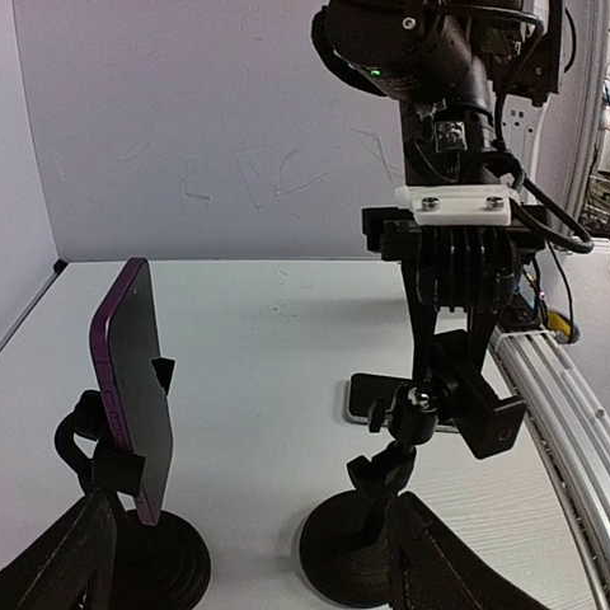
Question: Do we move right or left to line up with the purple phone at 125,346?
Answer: Left.

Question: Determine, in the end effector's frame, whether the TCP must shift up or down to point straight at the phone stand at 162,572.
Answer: Down.

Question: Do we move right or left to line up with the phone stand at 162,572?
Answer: Left.

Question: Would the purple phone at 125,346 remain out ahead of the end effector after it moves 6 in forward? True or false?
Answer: False.

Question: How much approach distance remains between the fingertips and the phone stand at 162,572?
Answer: Approximately 11.5 cm.

